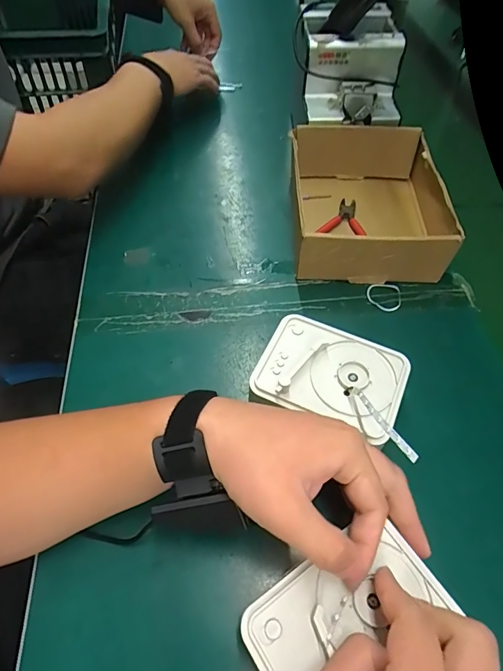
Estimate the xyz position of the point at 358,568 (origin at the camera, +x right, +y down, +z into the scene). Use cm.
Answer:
(6.8, 14.7, 26.3)

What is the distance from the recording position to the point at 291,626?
26.4cm

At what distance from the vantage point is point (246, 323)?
45.2 cm

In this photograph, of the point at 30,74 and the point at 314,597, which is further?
the point at 30,74

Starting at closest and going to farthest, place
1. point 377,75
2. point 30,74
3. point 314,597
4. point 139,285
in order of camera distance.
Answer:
1. point 314,597
2. point 139,285
3. point 377,75
4. point 30,74

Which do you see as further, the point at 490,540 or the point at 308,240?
the point at 308,240

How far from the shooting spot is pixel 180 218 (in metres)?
0.538

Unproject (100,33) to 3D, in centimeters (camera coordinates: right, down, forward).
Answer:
(-25.2, -50.3, 69.2)

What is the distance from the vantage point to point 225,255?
503 mm

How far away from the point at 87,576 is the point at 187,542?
0.077 m

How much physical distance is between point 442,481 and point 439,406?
0.225 feet

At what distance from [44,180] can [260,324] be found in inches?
10.96

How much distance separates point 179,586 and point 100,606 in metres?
0.058

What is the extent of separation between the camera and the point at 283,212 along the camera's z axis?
1.856 ft

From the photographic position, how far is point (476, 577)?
0.334 meters

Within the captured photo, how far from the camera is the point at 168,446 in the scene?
268 mm

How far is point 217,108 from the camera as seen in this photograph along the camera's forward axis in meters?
0.675

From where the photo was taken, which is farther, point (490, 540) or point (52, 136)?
point (52, 136)

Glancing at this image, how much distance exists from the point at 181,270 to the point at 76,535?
0.968 feet

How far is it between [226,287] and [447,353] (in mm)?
249

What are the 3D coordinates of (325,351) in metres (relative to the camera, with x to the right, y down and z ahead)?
(0.067, 0.015, 0.378)

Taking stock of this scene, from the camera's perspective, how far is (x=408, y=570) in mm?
283

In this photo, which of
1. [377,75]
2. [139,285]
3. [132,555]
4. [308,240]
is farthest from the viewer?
[377,75]
